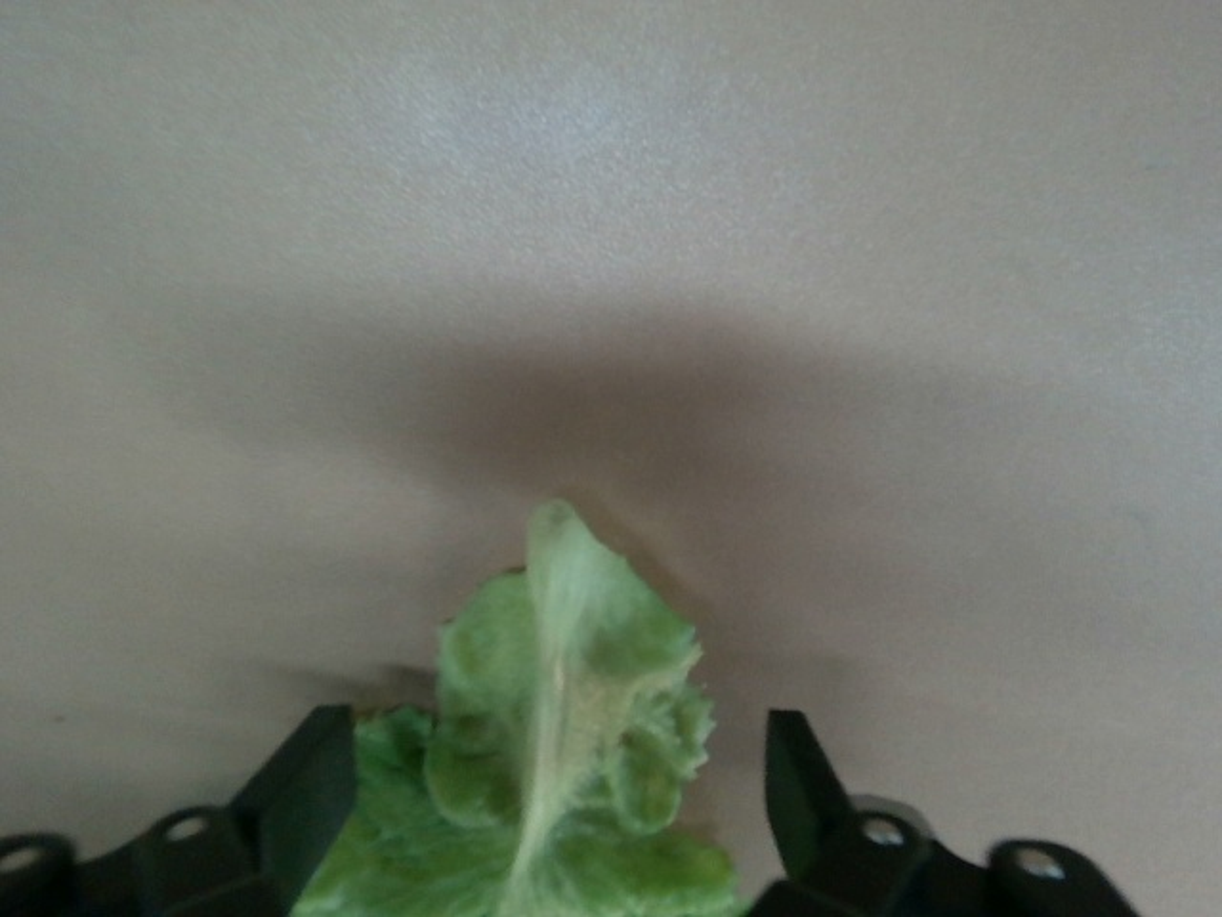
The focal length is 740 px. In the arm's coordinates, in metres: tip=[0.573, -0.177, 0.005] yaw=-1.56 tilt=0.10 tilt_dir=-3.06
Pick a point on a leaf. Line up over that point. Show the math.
Leaf: pixel (566, 767)
Spot straight below the gripper: (567, 730)
Error right in the image ≈ 0.000 m
Error up in the image ≈ 0.000 m
Image right, in the arm's axes = (cos(yaw), sin(yaw)) = (cos(-1.56), sin(-1.56)) = (0.011, -1.000)
Image up, in the arm's axes = (-sin(yaw), cos(yaw)) = (1.000, 0.011)
Move = error right · image right + error up · image up = 0.000 · (0.011, -1.000) + 0.000 · (1.000, 0.011) = (0.000, 0.000) m
Target = tip + move = (0.573, -0.177) + (0.000, 0.000) = (0.573, -0.177) m
Distance to move = √(0.000² + 0.000²) = 0.000 m
Lined up already (within 0.02 m)? 0.000 < 0.02, so yes
